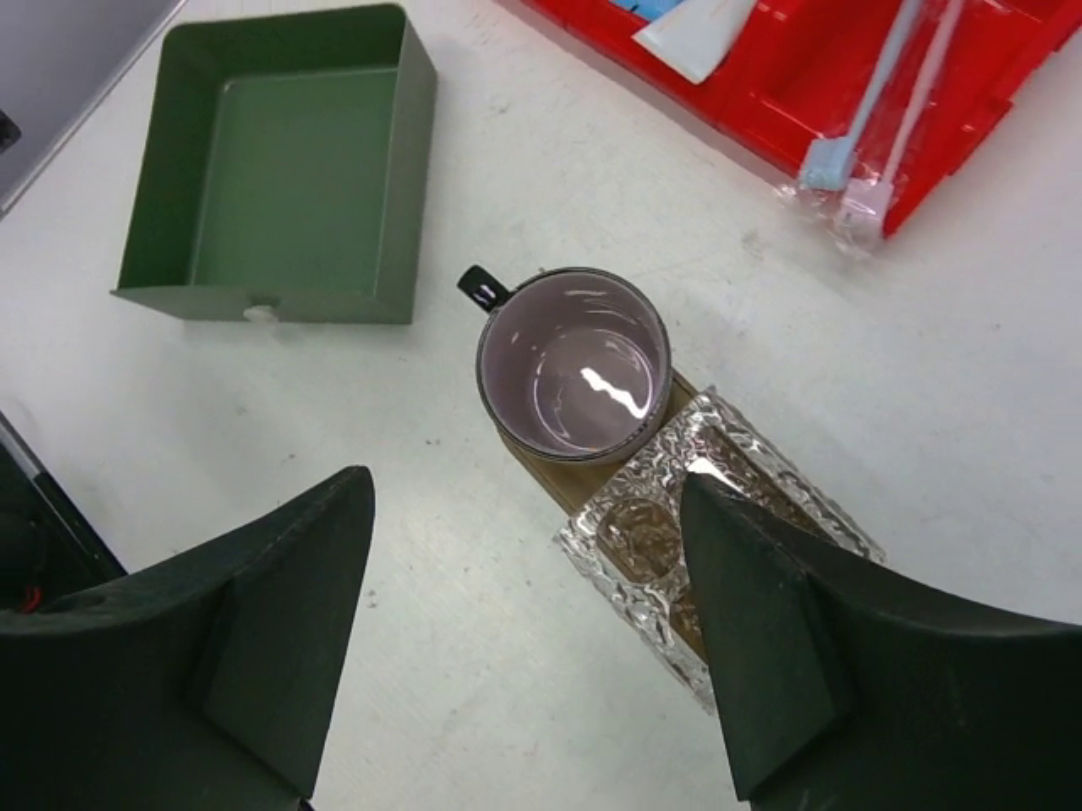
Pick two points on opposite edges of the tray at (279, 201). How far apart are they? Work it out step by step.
Actual span ≈ 19.4 cm
Edge pixels: (148, 147), (425, 176)
Span in pixels = √((425 − 148)² + (176 − 147)²) = 279 px
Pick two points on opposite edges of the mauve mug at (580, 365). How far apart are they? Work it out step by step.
Actual span ≈ 8.9 cm
Edge pixels: (478, 364), (672, 367)
Span in pixels = √((672 − 478)² + (367 − 364)²) = 194 px
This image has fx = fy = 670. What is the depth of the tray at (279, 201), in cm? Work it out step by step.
Depth = focal length × actual span ÷ span in pixels = 670 × 19.4 ÷ 279 = 46.6 cm
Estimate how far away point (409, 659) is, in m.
0.410
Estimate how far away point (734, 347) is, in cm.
39.9
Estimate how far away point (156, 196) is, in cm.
45.6
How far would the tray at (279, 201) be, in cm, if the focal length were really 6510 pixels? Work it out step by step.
Depth = focal length × actual span ÷ span in pixels = 6510 × 19.4 ÷ 279 = 452.7 cm
